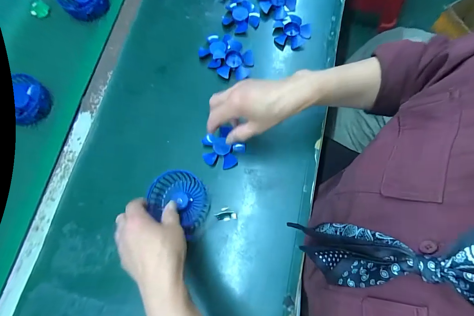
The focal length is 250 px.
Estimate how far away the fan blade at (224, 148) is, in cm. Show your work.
Opposite edges: (226, 126), (226, 169)
Real size ≈ 7.3 cm
Apparent size = 169 - 126 = 43 px
Distance = focal length · real size / apparent size = 250 · 7.3 / 43 = 42.4 cm
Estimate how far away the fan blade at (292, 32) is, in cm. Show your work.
Opposite edges: (273, 32), (311, 32)
Real size ≈ 7.4 cm
Apparent size = 311 - 273 = 38 px
Distance = focal length · real size / apparent size = 250 · 7.4 / 38 = 48.7 cm
